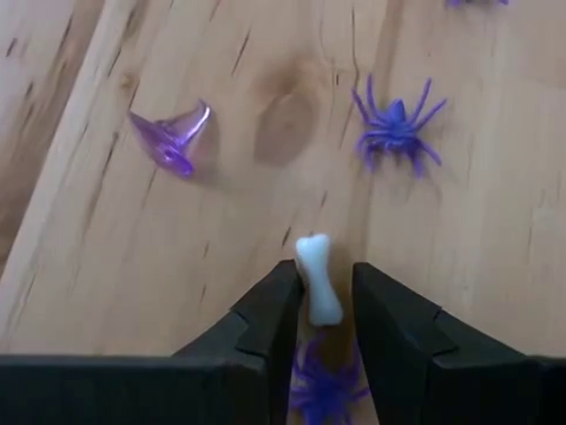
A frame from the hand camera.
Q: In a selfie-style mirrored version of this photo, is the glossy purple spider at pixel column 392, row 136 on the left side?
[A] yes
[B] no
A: A
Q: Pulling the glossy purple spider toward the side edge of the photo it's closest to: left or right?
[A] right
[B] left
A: A
